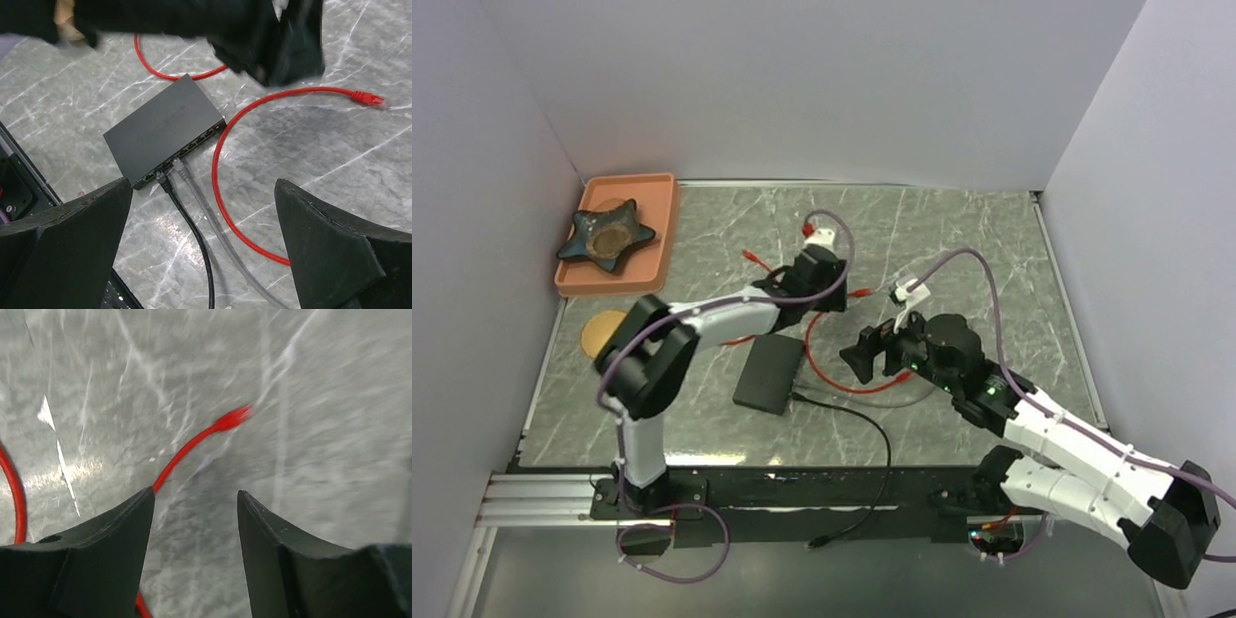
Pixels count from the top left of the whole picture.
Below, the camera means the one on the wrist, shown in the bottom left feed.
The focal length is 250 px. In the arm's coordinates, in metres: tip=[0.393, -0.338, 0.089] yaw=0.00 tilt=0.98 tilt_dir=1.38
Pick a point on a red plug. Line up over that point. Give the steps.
Red plug: pixel (237, 417)
Going straight down, the gripper lands at: (174, 490)
Gap right in the picture ≈ 0.058 m
Gap up in the picture ≈ 0.070 m
Picture right, in the arm's axes = (cos(yaw), sin(yaw)) = (cos(0.00), sin(0.00)) = (1.000, 0.000)
Picture up, in the arm's axes = (-sin(yaw), cos(yaw)) = (0.000, 1.000)
Move = gap right * picture right + gap up * picture up = 0.058 * (1.000, 0.000) + 0.070 * (0.000, 1.000) = (0.058, 0.070) m
Target = tip + move = (0.393, -0.338) + (0.058, 0.070) = (0.451, -0.268) m
Length of the move = sqrt(0.058^2 + 0.070^2) = 0.091 m
Lined up to begin with (within 0.02 m)? 0.091 >= 0.02, so no
